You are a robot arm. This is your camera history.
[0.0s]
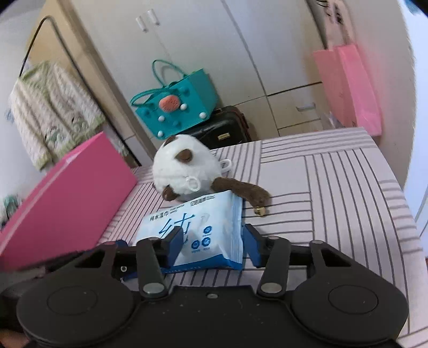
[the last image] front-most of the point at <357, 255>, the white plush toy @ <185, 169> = point at <357, 255>
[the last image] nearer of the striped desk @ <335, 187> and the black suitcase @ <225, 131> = striped desk
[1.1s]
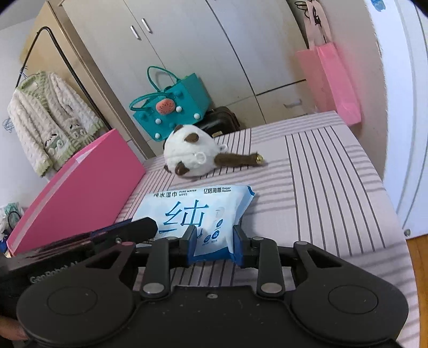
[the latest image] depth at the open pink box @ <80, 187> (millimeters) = 251
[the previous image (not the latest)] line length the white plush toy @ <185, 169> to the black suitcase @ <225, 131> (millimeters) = 635
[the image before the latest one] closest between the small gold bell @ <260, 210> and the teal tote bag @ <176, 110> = small gold bell
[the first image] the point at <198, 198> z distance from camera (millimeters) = 196
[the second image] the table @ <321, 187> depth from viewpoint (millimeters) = 172
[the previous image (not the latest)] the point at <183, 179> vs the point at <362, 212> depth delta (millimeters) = 69
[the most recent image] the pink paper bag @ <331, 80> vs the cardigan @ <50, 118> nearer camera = pink paper bag
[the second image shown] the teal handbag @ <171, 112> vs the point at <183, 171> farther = teal handbag @ <171, 112>
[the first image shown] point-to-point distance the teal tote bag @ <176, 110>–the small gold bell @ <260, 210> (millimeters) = 727
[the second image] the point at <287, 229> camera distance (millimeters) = 158
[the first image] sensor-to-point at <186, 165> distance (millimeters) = 192
